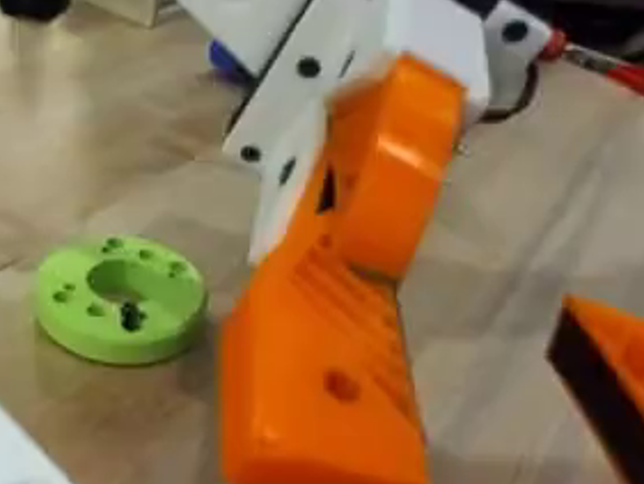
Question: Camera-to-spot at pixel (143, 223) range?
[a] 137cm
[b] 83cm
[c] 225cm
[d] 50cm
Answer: d

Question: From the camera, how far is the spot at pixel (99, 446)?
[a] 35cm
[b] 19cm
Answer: a

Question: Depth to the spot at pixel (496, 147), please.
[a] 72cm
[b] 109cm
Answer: a

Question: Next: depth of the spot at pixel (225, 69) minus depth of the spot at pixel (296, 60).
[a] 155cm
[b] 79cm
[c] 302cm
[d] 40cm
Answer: d

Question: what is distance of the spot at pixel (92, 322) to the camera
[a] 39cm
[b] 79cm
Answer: a

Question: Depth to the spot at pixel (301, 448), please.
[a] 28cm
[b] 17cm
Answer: b

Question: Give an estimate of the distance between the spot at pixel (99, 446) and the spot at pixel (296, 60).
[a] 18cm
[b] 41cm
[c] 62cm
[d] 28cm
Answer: a

